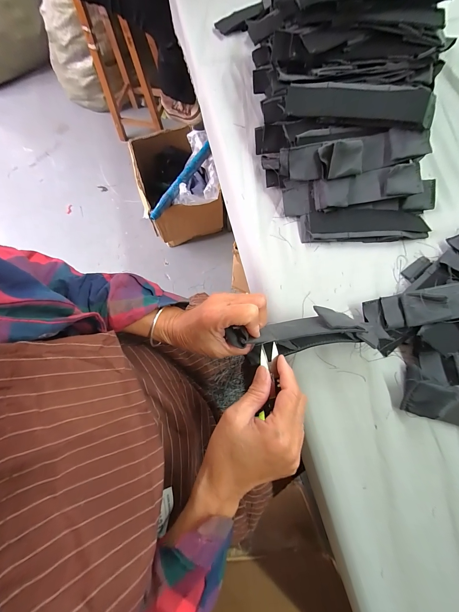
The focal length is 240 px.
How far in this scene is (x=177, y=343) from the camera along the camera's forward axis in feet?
0.930

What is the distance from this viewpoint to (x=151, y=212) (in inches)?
36.36

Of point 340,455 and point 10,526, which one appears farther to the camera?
point 340,455

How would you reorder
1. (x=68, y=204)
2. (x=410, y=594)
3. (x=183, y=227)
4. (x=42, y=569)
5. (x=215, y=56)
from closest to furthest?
(x=42, y=569) < (x=410, y=594) < (x=215, y=56) < (x=183, y=227) < (x=68, y=204)

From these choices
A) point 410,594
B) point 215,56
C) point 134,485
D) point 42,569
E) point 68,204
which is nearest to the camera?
point 42,569

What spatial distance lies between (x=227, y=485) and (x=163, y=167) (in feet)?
4.332

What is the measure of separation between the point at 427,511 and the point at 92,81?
2004 mm

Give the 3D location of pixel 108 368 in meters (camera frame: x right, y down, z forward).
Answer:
(-0.106, 0.055, 0.214)

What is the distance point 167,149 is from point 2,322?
49.08 inches

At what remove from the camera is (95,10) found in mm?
1079

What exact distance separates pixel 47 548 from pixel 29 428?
0.066m

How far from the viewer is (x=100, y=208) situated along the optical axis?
129.5cm

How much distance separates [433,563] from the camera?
28.7 centimetres

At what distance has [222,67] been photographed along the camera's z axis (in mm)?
495

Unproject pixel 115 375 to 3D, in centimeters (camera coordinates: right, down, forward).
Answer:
(-10.2, 6.2, 21.8)

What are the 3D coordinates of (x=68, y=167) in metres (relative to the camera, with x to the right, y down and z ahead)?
(-0.889, -0.764, 1.342)

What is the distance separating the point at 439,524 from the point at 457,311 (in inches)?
10.39

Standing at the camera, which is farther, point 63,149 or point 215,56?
point 63,149

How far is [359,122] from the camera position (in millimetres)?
354

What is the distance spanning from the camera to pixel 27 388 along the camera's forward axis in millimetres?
159

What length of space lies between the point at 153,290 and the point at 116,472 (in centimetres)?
21.2

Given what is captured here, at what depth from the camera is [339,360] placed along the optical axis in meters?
0.338
